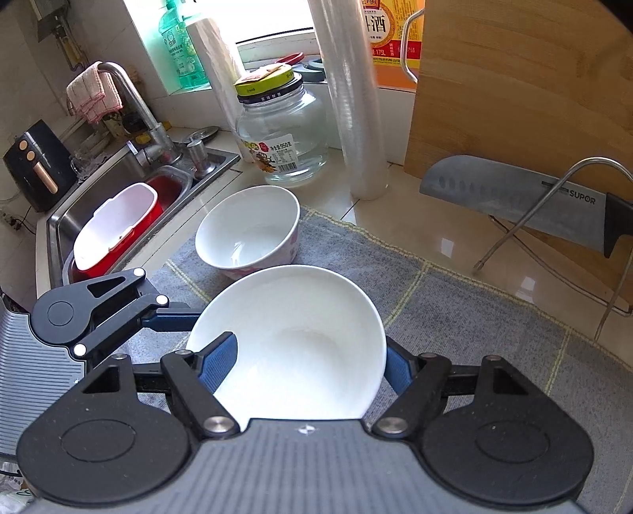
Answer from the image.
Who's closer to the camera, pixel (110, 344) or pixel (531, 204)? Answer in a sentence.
Of the two, pixel (110, 344) and pixel (531, 204), the one nearest the camera is pixel (110, 344).
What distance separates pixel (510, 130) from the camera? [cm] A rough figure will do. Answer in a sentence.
From the look of it, pixel (510, 130) is 16 cm from the camera.
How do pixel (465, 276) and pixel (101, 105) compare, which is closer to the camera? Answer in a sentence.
Of pixel (465, 276) and pixel (101, 105), the lower depth value goes to pixel (465, 276).
